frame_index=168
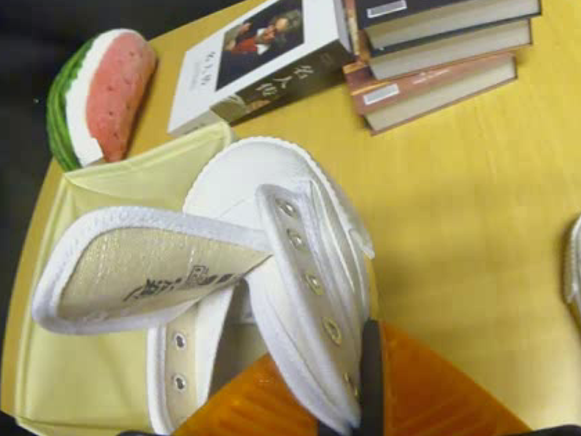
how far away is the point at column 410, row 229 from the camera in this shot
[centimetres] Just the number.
38.9
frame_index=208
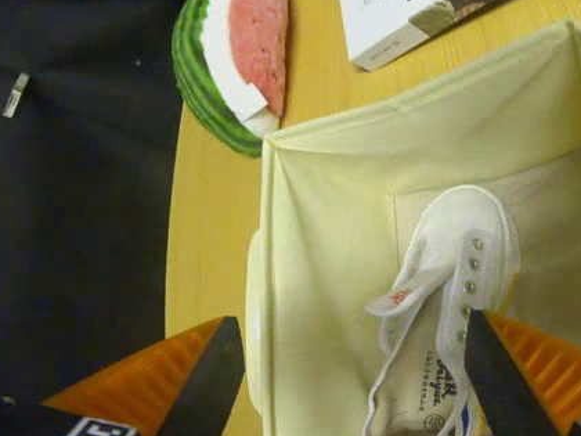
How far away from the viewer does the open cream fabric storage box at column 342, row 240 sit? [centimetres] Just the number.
33.1
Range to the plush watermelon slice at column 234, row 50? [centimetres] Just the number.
48.8
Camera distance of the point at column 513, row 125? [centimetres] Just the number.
24.7
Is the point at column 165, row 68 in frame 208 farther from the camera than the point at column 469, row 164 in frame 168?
Yes.
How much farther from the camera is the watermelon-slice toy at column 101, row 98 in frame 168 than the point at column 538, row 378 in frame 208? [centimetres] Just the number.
51.7
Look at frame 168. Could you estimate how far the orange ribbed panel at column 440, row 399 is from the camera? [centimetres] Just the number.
9.6
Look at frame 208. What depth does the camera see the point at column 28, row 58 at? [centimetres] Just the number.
90.2
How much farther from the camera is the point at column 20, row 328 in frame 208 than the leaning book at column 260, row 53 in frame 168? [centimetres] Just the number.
34.5
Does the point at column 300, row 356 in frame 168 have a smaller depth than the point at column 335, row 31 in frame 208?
Yes.
